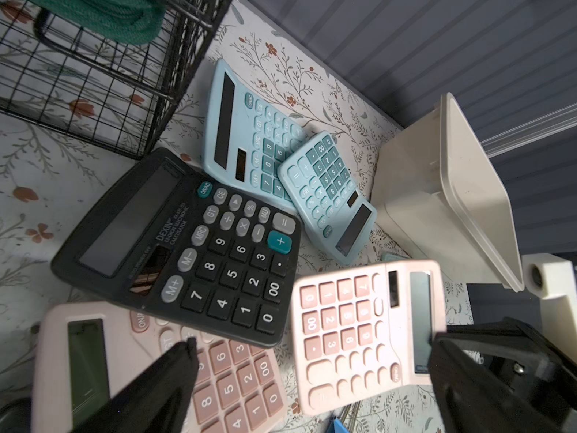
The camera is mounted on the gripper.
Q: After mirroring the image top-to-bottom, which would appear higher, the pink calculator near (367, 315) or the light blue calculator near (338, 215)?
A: the pink calculator
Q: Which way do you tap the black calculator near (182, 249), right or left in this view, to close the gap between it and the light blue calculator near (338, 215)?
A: right
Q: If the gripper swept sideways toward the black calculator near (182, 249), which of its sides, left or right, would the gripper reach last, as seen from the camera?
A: left
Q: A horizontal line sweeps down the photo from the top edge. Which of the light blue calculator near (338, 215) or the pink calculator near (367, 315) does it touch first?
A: the light blue calculator
